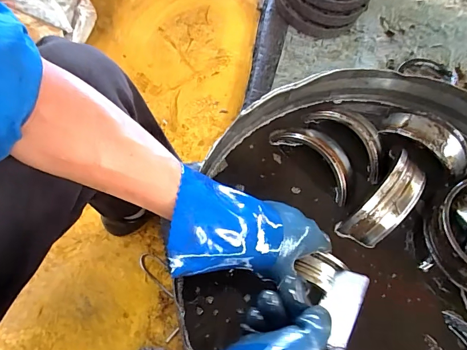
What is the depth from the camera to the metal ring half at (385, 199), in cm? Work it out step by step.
Opposite edges: (408, 154), (337, 235)
Actual size across the view ≈ 15.0 cm
Size in pixels = √((408 - 337)² + (235 - 154)²) = 108 px
Focal length ≈ 360 px
Distance = focal length · actual size / size in pixels = 360 · 15.0 / 108 = 50.0 cm
